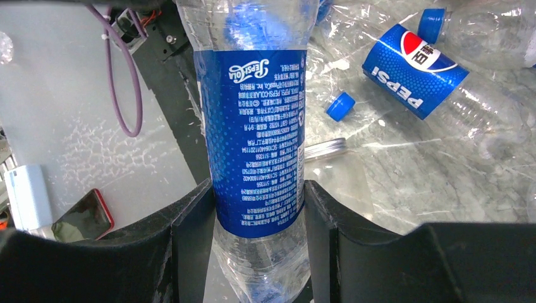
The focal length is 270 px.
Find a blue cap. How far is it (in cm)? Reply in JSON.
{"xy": [343, 103], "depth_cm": 28.7}
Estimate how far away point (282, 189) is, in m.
0.12
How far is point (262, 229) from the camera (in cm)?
11.7
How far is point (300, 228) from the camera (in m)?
0.13
